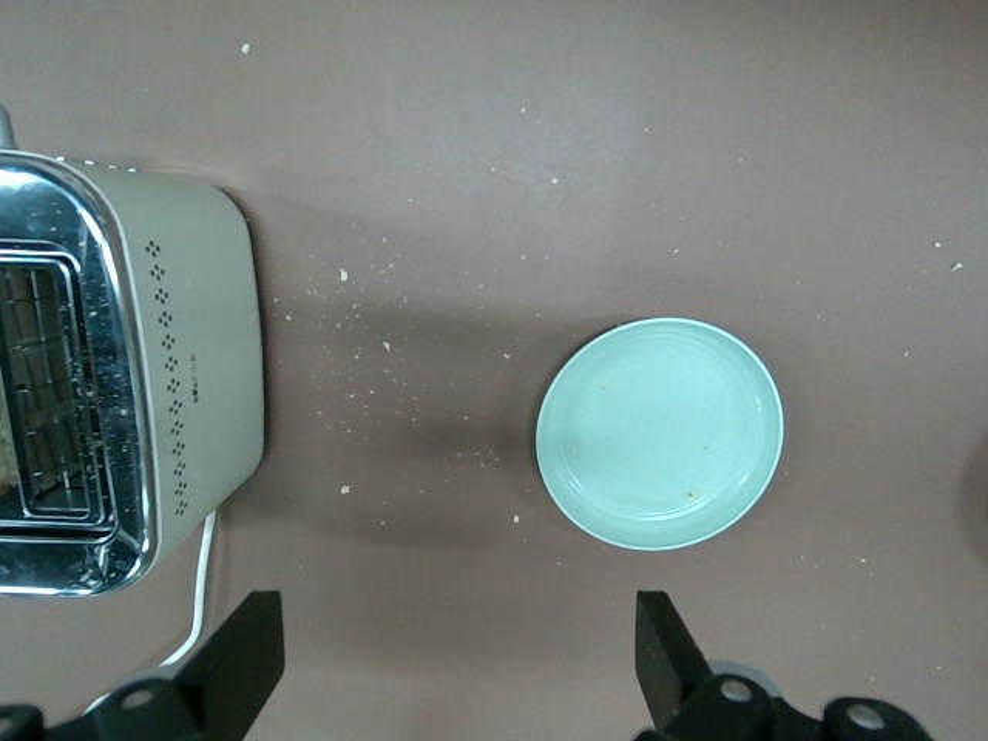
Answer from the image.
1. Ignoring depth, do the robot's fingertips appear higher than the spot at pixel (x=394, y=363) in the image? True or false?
false
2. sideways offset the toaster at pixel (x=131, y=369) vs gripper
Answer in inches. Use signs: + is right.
-7.2
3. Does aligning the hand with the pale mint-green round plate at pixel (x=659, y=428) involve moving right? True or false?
true
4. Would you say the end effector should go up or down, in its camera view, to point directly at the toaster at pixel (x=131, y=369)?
up
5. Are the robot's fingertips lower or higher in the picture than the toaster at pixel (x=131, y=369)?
lower
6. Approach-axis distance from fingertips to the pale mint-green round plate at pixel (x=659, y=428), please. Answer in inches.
13.3
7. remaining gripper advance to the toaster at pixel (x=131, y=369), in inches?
6.1
